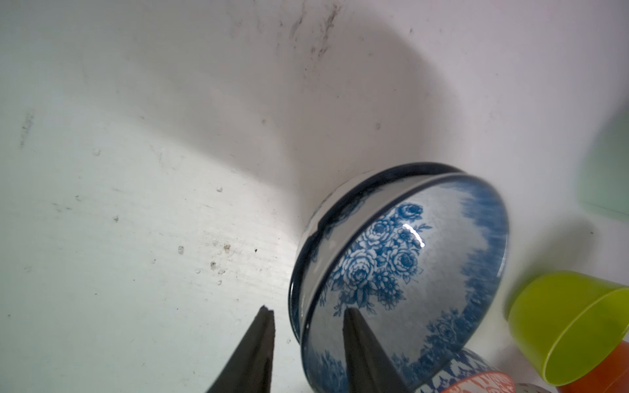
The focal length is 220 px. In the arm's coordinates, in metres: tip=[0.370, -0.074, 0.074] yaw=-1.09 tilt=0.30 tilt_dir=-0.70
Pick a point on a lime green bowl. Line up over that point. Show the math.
Lime green bowl: pixel (568, 314)
Going straight down, the gripper lands at: (285, 238)
Gap right in the picture ~ 0.237 m
Gap up in the picture ~ -0.080 m
Picture right, in the arm's axes = (cos(yaw), sin(yaw)) = (cos(-1.09), sin(-1.09)) = (0.462, -0.887)
Picture up, in the arm's axes = (-sin(yaw), cos(yaw)) = (0.887, 0.462)
Move = gap right * picture right + gap up * picture up = 0.237 * (0.462, -0.887) + (-0.080) * (0.887, 0.462) = (0.039, -0.247) m
Target = tip + move = (0.370, -0.074) + (0.039, -0.247) = (0.409, -0.321) m
Length of the move = sqrt(0.039**2 + (-0.247)**2) = 0.250 m
Lined up before moving (within 0.02 m)? 0.250 >= 0.02, so no
